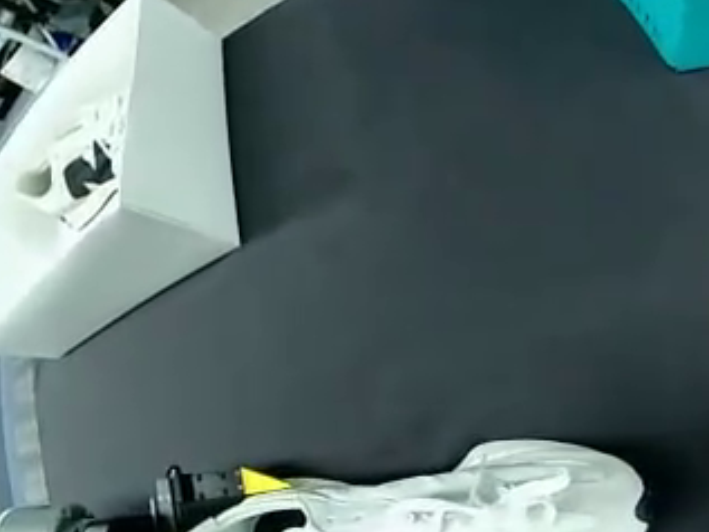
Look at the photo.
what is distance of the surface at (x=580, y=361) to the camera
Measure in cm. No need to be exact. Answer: 28
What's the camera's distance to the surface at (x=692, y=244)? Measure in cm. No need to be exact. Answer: 26
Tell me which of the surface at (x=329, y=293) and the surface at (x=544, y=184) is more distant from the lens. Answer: surface at (x=329, y=293)
